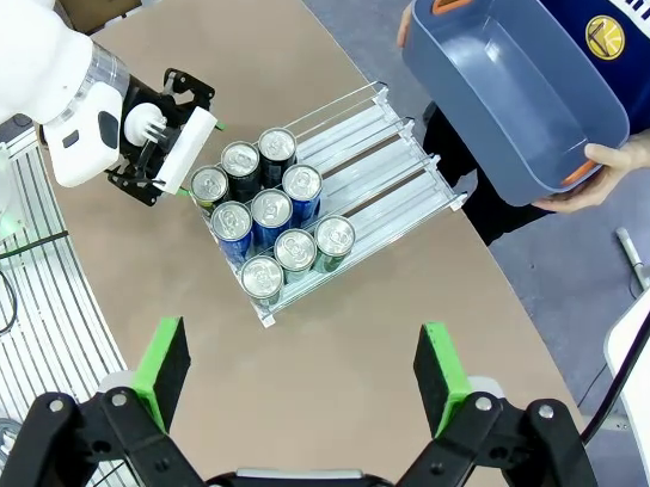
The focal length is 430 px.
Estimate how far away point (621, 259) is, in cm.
163.7
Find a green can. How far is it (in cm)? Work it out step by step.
Position in the image: (336, 235)
Endpoints: (316, 244), (352, 245)
Apparent size = √((352 - 316)² + (245 - 244)²) = 36 px
True size ≈ 4.4 cm
Distance = focal length × true size / apparent size = 430 × 4.4 / 36 = 52.6 cm
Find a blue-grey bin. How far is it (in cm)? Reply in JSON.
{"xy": [516, 87], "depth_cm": 52.6}
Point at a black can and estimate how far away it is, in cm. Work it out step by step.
Position in the image: (277, 143)
Endpoints: (261, 158), (295, 158)
Apparent size = 295 - 261 = 34 px
True size ≈ 4.7 cm
Distance = focal length × true size / apparent size = 430 × 4.7 / 34 = 59.4 cm
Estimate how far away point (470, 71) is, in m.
0.536
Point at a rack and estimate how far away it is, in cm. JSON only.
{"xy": [384, 183], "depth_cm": 69.4}
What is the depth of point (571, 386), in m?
1.470
